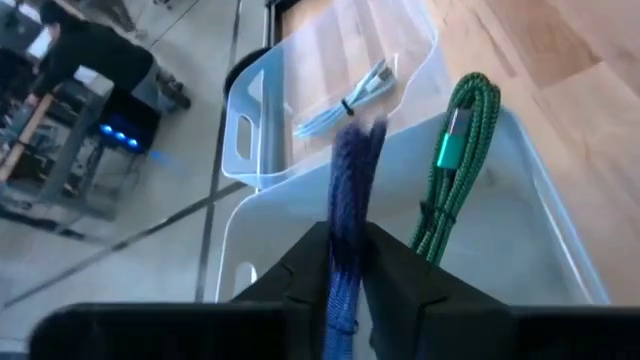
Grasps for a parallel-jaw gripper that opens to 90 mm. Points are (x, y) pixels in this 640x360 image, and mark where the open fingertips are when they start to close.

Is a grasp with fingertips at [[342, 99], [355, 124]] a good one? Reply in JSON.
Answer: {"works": true}

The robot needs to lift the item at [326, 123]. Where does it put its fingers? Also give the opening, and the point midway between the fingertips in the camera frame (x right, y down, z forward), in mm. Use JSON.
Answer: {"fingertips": [[350, 88], [367, 121]], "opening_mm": 58, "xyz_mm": [36, -79, 325]}

